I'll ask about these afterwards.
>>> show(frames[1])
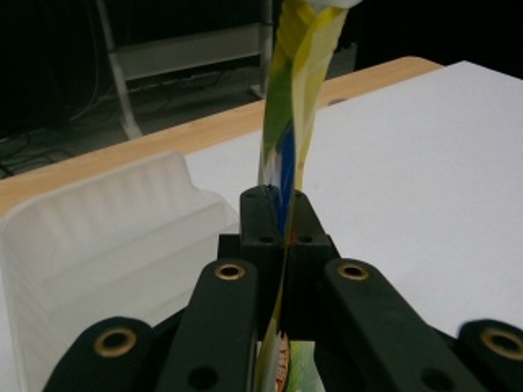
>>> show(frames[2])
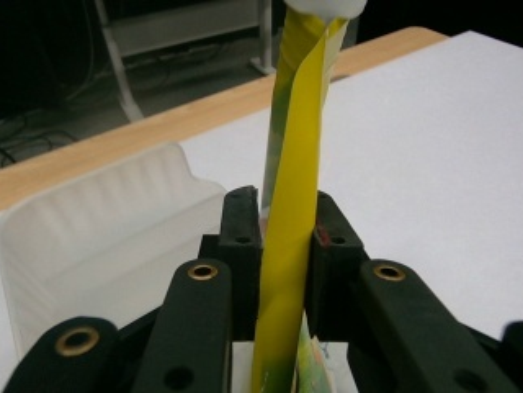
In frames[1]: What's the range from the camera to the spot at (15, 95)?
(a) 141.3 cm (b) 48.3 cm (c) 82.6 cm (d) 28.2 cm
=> a
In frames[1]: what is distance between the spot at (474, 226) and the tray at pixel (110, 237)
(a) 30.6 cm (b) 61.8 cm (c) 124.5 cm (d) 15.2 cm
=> a
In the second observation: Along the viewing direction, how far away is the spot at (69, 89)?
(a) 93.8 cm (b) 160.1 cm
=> b
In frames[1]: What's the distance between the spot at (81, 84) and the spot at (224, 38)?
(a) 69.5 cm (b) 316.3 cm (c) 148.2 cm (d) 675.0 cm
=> a
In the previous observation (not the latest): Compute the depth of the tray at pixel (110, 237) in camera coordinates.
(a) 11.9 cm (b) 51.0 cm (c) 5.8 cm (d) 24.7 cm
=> d
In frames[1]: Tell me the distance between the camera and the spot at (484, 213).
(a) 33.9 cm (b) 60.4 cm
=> a
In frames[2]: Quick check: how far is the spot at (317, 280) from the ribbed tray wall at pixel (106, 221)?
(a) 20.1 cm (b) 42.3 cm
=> a
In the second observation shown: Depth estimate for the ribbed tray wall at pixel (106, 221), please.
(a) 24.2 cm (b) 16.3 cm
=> a
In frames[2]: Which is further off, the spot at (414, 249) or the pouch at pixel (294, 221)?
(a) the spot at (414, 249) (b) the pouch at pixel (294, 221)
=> a
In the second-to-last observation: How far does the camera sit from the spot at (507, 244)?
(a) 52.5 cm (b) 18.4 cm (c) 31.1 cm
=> c
